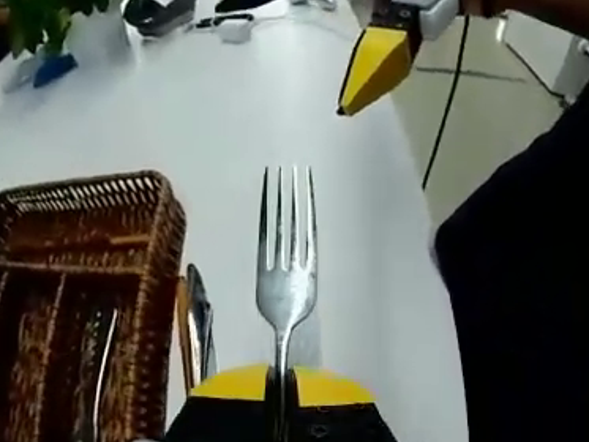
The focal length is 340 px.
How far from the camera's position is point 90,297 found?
0.246 m

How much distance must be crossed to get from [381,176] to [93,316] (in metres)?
0.303

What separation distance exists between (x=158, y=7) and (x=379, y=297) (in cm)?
70.4

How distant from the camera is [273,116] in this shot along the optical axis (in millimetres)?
390

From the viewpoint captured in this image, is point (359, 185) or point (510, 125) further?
point (510, 125)

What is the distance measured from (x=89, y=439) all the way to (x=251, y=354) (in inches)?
6.16

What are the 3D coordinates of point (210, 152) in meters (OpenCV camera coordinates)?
(-0.093, -0.076, 0.358)

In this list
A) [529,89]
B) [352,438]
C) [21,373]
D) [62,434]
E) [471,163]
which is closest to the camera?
[352,438]

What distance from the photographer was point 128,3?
0.533m

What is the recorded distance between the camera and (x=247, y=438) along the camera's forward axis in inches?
2.67

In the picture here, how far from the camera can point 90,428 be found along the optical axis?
18.9cm

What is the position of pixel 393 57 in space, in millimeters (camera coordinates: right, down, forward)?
(46, -74, 135)

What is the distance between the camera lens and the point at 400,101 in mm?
1506

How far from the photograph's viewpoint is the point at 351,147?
1.160 ft

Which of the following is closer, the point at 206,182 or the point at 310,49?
the point at 206,182

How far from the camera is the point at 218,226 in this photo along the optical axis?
30.3 centimetres

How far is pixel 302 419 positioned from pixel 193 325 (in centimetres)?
19.1

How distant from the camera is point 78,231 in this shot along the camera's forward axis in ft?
0.968

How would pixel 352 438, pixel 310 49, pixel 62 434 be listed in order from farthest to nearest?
pixel 310 49, pixel 62 434, pixel 352 438

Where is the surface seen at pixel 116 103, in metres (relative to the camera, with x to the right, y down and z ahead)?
(-0.274, -0.178, 0.437)

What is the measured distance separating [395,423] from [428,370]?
48 millimetres

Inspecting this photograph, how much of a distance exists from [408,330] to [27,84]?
0.870 m

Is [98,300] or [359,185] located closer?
[98,300]
